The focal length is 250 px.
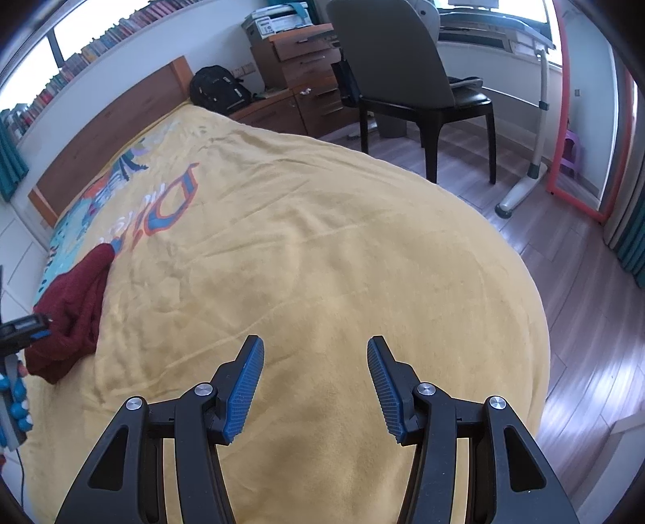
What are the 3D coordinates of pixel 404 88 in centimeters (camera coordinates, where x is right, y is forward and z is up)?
(28.0, 59.7, 59.9)

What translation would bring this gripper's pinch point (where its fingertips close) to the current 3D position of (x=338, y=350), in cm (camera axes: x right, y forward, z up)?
(1.3, 2.9, -1.3)

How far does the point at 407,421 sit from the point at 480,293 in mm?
132

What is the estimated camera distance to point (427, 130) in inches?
25.03

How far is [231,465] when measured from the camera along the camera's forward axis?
129mm

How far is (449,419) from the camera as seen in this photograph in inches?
2.31

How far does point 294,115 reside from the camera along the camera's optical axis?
1.409 metres

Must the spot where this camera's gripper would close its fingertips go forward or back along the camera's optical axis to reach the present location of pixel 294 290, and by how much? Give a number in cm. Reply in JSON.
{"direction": "forward", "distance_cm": 7.0}

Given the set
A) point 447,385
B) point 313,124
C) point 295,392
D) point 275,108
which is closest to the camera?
point 447,385

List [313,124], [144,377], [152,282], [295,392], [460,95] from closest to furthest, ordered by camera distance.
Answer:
1. [295,392]
2. [144,377]
3. [152,282]
4. [460,95]
5. [313,124]

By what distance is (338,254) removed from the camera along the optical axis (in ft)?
0.695

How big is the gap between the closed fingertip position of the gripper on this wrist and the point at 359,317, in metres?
0.050

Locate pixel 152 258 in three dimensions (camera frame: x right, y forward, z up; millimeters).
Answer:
(-234, 297, 23)

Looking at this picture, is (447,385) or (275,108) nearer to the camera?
(447,385)

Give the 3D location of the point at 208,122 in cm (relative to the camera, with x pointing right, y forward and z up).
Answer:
(-53.4, 96.5, 74.5)

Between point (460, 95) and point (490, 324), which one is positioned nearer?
point (490, 324)

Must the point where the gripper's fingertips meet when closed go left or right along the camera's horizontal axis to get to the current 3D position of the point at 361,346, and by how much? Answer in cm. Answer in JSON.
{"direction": "right", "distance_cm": 2.8}

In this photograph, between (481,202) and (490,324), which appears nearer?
(490,324)

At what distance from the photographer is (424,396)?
0.071 m

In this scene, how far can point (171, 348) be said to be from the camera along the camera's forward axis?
0.203 meters

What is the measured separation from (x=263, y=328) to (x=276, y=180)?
223 millimetres

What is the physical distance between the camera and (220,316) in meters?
0.207

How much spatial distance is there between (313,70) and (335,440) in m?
1.832

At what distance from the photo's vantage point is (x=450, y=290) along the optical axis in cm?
16.3

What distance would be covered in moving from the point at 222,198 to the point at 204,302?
187 millimetres

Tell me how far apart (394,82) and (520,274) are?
77.7cm

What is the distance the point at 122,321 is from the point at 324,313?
0.266m
